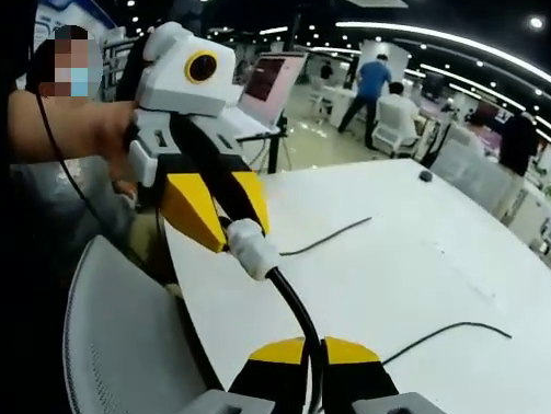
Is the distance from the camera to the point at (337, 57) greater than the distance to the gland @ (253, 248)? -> Yep
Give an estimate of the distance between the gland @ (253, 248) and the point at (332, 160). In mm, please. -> 2937mm
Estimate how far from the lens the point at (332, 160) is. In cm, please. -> 288.6cm
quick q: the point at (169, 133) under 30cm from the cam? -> Yep
